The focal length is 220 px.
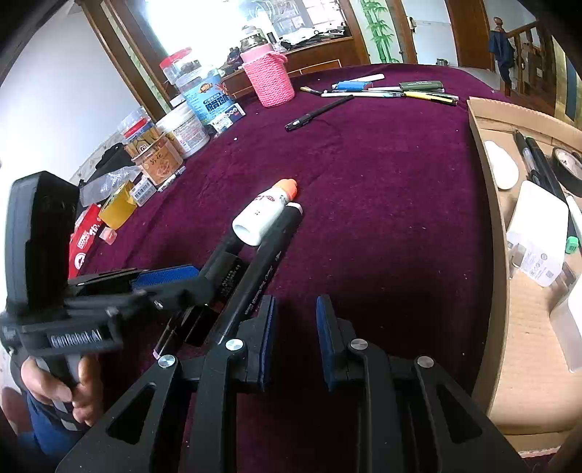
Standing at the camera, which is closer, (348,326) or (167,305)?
(348,326)

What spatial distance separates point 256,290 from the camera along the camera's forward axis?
14.3 centimetres

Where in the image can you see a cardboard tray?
(501, 267)

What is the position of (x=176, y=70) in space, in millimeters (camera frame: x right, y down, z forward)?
(-249, -380, 321)

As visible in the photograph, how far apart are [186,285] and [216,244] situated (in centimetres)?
8.0

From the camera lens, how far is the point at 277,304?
143mm

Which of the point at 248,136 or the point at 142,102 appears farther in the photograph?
the point at 142,102

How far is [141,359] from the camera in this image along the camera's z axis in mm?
152

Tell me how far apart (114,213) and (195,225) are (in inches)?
10.78

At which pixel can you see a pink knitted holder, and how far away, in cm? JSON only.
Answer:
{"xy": [269, 80], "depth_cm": 36.1}

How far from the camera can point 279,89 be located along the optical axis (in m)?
0.380

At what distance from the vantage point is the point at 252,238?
16.2 centimetres

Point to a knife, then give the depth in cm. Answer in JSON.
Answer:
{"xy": [431, 98], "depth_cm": 23.5}

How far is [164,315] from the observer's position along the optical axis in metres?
0.118

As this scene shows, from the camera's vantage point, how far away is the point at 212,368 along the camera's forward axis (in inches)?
2.49

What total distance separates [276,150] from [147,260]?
0.216 metres

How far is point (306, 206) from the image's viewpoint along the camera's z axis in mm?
189

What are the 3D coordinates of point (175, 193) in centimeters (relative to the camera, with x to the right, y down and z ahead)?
(-18.7, -8.5, 31.7)

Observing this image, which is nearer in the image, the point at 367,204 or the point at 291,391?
the point at 291,391

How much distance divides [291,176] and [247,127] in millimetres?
234
